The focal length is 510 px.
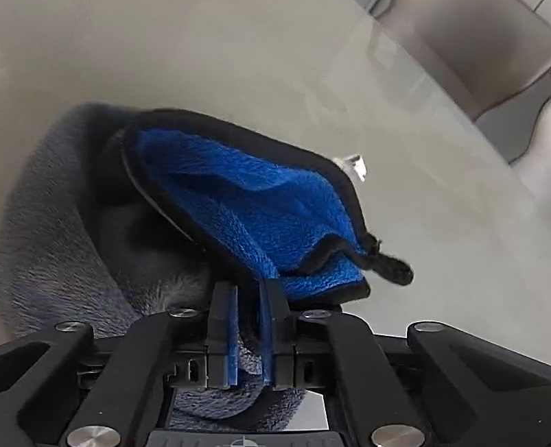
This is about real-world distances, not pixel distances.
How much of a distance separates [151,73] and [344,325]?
0.962ft

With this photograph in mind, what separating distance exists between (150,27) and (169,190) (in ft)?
0.844

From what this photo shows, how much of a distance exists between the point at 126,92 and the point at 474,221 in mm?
318

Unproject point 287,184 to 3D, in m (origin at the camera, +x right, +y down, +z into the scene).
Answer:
(0.005, -0.017, 0.224)

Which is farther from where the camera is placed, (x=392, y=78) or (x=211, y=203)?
(x=392, y=78)

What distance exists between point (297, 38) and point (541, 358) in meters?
0.381

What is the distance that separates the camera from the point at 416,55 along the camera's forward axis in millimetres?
1174

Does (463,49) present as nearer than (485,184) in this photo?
No

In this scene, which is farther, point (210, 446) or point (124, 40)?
point (124, 40)

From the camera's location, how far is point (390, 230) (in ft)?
1.204

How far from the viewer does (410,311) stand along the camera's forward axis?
324mm

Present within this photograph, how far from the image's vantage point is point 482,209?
46.7 centimetres

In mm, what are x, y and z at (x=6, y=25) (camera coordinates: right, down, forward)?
(-185, -134, 299)

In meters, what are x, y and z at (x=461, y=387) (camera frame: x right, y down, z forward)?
(0.028, 0.025, 0.071)

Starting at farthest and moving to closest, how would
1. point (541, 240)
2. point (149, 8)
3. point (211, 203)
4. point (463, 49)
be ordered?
point (463, 49) > point (541, 240) > point (149, 8) > point (211, 203)

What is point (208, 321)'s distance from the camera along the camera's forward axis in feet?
0.357

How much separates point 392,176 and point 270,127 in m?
0.115

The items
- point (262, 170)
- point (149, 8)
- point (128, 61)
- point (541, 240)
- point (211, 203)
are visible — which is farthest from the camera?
point (541, 240)

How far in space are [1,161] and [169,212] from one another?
12.4cm

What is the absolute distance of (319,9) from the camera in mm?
593

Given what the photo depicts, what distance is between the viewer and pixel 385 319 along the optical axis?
30.8 cm

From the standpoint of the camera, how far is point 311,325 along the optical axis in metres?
0.105

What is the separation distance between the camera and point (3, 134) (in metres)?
0.246
